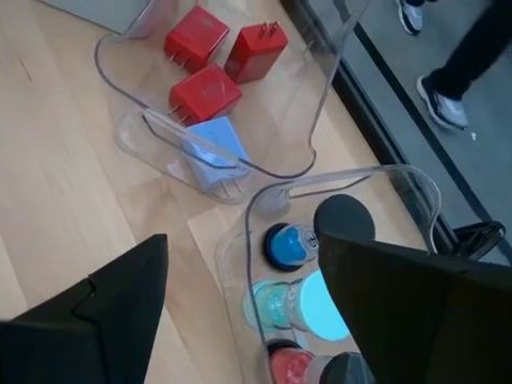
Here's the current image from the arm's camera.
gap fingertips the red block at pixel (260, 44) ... 28 cm
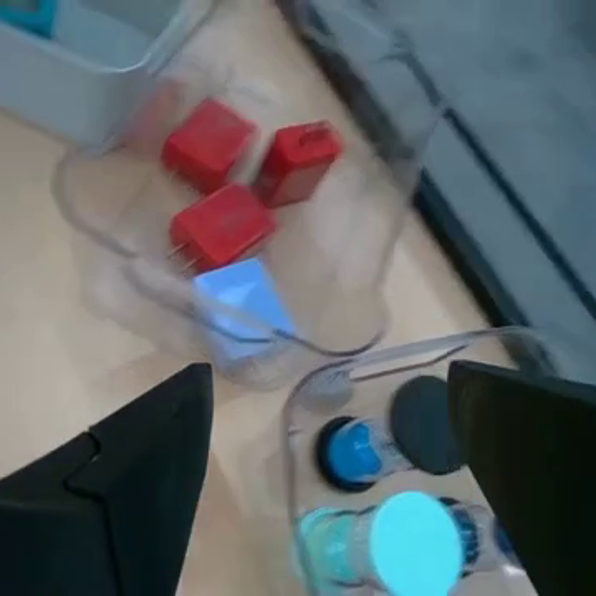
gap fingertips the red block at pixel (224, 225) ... 25 cm
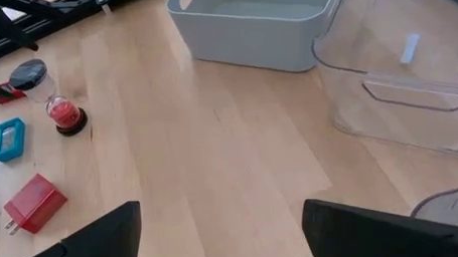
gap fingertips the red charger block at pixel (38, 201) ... 33 cm
